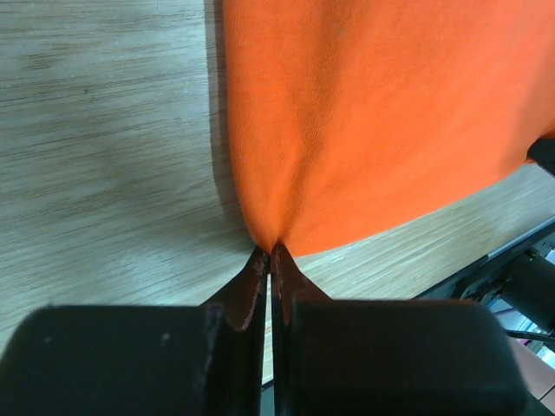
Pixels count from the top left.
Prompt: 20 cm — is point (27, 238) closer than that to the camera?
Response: Yes

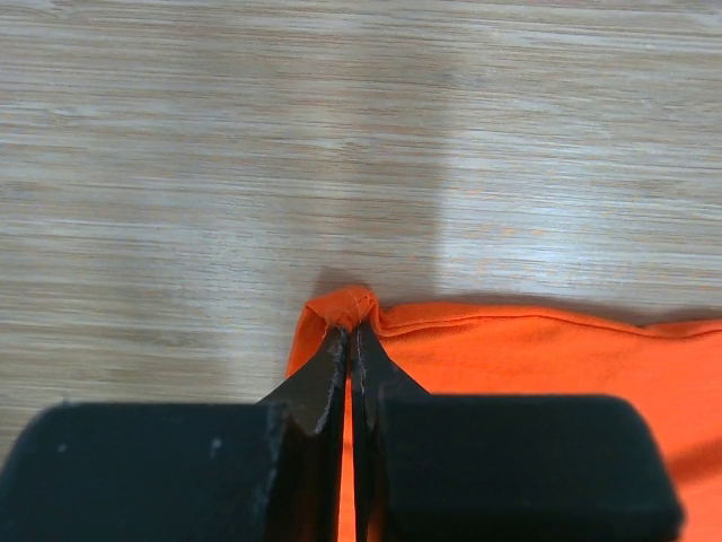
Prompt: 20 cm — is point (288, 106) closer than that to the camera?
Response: Yes

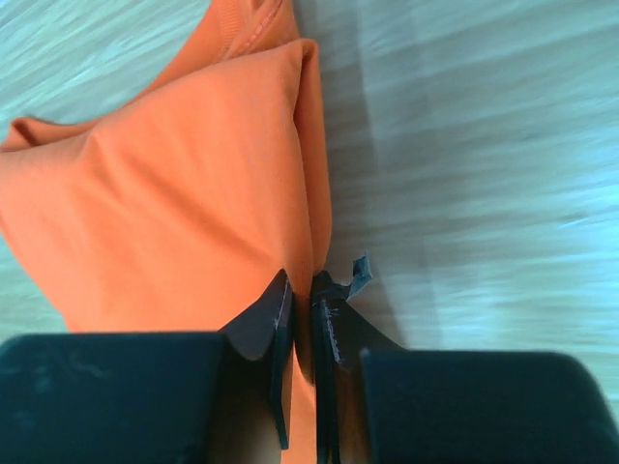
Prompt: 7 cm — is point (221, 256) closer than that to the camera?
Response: No

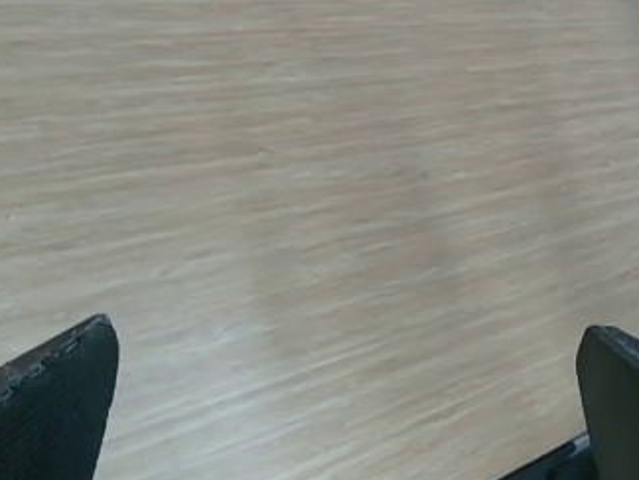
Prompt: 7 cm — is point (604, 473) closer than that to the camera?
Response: No

